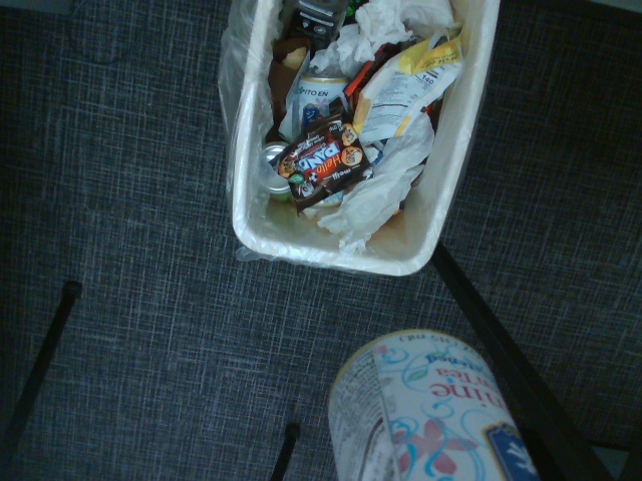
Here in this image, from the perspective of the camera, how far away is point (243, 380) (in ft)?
2.774

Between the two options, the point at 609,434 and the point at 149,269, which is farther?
the point at 609,434

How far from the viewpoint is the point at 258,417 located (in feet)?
2.856

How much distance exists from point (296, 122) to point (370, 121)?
0.223 ft

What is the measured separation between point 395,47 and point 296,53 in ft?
0.263

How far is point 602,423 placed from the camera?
905 millimetres

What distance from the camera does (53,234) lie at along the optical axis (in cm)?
76.5

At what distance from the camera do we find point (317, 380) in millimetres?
853

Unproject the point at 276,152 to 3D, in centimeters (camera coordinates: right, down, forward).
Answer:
(-3.9, -7.0, 52.0)

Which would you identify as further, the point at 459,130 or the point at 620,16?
the point at 620,16

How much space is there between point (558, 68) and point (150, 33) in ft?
1.562

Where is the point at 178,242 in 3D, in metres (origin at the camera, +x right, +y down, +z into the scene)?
(-0.183, 0.009, 0.773)

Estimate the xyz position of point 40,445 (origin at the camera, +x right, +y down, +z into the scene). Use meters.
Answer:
(-0.400, 0.300, 0.871)

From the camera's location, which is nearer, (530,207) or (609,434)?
(530,207)

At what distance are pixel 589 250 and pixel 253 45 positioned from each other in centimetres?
58.0

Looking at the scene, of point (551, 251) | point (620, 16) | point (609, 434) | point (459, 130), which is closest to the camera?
point (459, 130)

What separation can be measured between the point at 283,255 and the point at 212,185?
0.885ft

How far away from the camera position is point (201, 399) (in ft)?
2.796

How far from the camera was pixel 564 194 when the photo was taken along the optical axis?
785 mm

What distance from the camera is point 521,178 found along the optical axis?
30.52 inches

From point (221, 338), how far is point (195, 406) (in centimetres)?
11.5

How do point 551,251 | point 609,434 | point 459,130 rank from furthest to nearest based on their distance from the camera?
point 609,434
point 551,251
point 459,130

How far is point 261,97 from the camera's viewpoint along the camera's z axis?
440 mm
